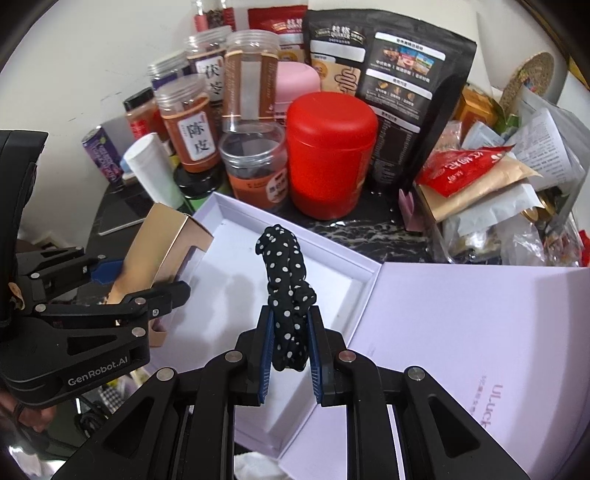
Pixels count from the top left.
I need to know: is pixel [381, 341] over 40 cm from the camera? No.
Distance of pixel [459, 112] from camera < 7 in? No.
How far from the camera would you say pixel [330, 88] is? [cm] 24.8 cm.
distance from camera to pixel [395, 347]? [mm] 152 mm.
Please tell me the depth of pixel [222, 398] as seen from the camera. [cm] 5.4 cm.
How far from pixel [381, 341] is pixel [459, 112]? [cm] 41.0 cm.
